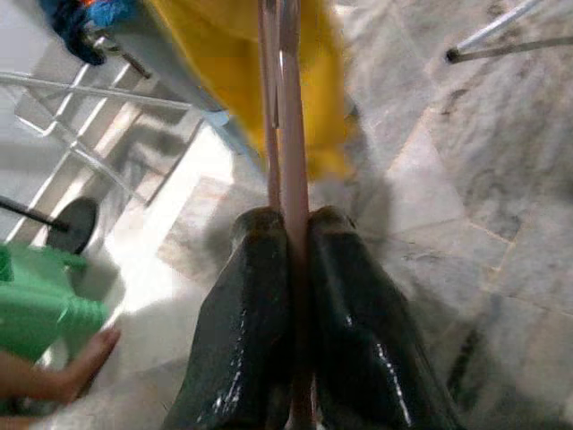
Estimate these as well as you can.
the spot at pixel [429, 241] distance to camera: 0.80 meters
nearer the camera, the spot at pixel [78, 138] or the spot at pixel [144, 183]: the spot at pixel [78, 138]
the spot at pixel [83, 305] depth from viewpoint: 1.22 meters
the spot at pixel [177, 221] depth (from camera): 1.22 meters
the spot at pixel [380, 61]-the spot at pixel [163, 181] closer to camera: the spot at pixel [380, 61]
estimated 3D distance, the spot at pixel [144, 183] to the spot at pixel [78, 138]: 0.28 meters
Euclidean distance the spot at pixel [83, 305] to the spot at pixel [163, 181]: 0.50 meters
the spot at pixel [177, 221] to the spot at pixel [380, 61] straight line: 0.81 meters
